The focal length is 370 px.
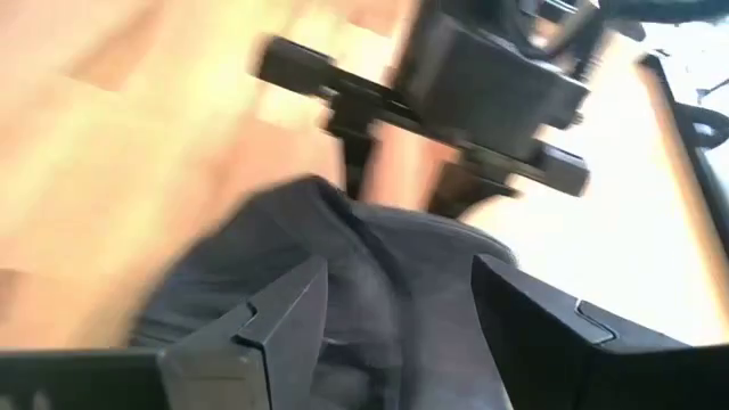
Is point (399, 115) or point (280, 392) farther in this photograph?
point (399, 115)

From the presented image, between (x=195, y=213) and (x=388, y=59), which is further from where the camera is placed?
(x=388, y=59)

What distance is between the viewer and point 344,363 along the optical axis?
0.200 metres

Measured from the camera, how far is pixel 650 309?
31.2 centimetres

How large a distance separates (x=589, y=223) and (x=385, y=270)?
0.761ft

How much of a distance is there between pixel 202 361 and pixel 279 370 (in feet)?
0.090

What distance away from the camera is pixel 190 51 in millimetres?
276

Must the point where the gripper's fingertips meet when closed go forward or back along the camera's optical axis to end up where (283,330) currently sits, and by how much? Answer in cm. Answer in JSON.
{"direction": "back", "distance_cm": 4.4}

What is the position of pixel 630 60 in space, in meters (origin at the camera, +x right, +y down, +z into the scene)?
(0.370, -0.209, 0.520)

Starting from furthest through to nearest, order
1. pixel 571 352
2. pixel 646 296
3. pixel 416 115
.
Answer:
pixel 646 296 → pixel 416 115 → pixel 571 352

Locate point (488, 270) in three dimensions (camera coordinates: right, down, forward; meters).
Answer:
(0.030, 0.016, 0.094)

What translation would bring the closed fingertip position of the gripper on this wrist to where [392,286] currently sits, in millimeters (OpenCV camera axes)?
(2, 26, 99)

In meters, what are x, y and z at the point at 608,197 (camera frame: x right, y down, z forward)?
(0.235, -0.010, 0.362)

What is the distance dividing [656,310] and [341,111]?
324 millimetres

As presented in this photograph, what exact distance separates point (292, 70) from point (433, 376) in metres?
0.177

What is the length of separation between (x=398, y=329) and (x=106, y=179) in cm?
19.1

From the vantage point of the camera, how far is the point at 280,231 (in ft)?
0.660

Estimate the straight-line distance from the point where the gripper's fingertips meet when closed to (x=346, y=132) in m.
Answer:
0.090

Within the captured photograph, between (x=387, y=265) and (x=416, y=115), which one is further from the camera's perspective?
(x=387, y=265)

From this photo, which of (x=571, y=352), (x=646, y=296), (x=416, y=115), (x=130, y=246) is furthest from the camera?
(x=646, y=296)

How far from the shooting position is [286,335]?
0.067 meters

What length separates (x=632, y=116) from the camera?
45.2 centimetres

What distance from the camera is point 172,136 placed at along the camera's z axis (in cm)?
24.1

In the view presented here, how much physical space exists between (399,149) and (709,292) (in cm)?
32.7

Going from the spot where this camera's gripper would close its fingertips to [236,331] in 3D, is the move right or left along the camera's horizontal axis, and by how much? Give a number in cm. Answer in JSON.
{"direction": "left", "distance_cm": 3.3}

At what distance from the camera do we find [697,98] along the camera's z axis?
20.07 inches

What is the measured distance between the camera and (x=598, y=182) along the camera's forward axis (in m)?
0.368
